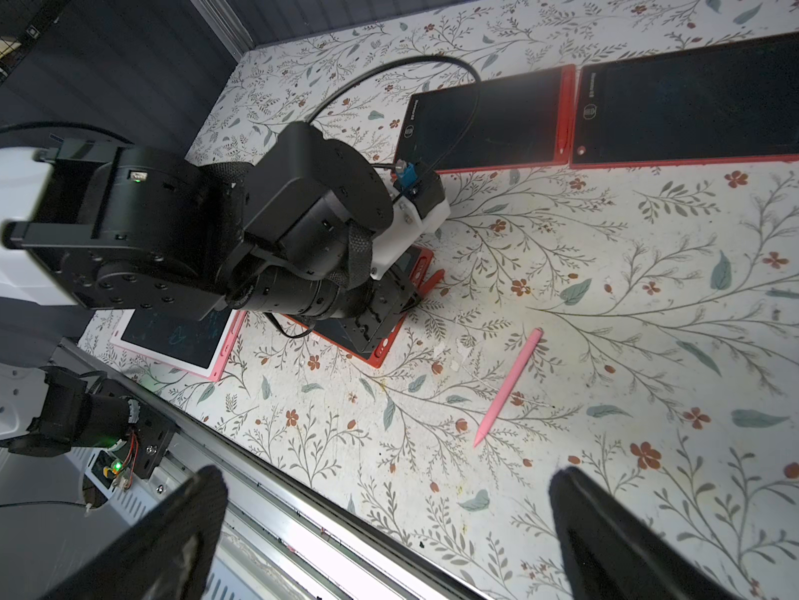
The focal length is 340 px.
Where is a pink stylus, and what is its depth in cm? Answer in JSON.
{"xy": [523, 359], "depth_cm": 31.9}
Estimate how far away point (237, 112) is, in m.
0.71
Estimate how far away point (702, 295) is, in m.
0.28
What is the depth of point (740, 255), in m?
0.28
